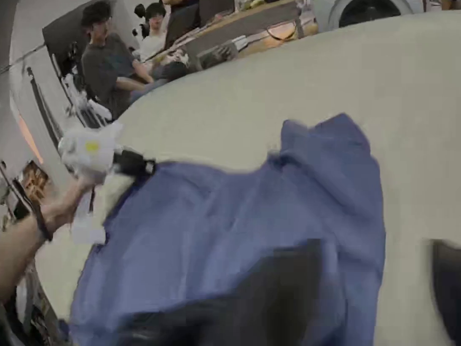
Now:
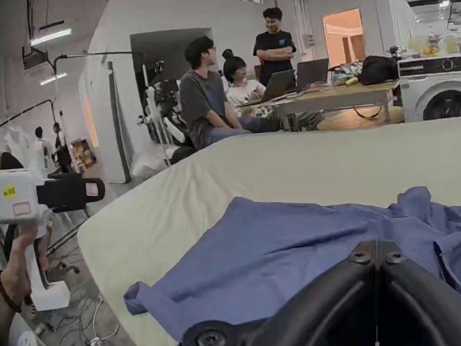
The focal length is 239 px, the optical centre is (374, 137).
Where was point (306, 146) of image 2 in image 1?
[205, 82]
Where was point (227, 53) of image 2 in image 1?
[139, 8]
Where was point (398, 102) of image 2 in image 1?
[313, 17]
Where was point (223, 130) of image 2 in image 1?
[138, 90]
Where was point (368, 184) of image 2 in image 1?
[249, 110]
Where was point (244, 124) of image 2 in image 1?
[156, 76]
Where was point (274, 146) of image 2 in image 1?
[176, 92]
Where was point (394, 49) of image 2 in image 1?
out of view
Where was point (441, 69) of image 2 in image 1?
out of view
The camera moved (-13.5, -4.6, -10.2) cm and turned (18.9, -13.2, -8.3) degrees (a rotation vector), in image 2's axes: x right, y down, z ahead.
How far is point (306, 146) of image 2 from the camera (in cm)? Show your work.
Same point in image 1: (205, 82)
Lens distortion: too large to triangulate
Estimated depth ≈ 100.1 cm
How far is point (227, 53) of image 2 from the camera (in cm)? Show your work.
Same point in image 1: (139, 8)
Lens distortion: too large to triangulate
Estimated depth ≈ 335.1 cm
